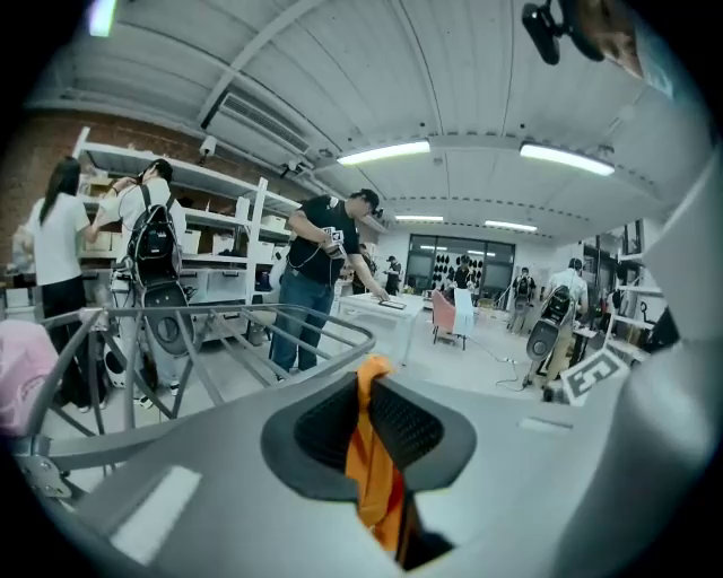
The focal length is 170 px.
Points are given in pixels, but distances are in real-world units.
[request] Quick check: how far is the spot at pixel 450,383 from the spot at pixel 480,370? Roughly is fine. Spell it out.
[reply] two feet
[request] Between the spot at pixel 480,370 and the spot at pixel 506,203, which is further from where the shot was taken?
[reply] the spot at pixel 506,203
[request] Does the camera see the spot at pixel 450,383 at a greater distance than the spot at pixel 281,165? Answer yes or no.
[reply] no
